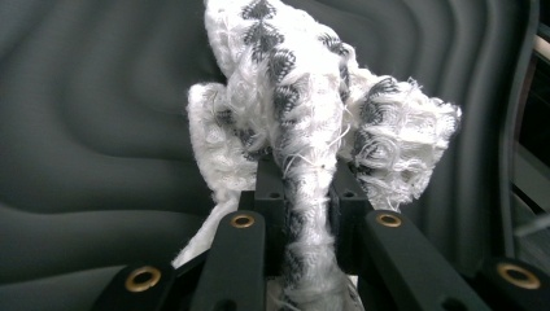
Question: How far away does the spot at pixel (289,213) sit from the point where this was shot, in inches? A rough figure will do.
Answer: Its depth is about 3 inches.

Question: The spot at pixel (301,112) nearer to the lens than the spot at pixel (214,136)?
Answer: yes

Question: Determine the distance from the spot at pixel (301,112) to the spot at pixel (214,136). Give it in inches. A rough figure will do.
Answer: Roughly 2 inches.

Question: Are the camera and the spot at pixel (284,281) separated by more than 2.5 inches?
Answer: yes

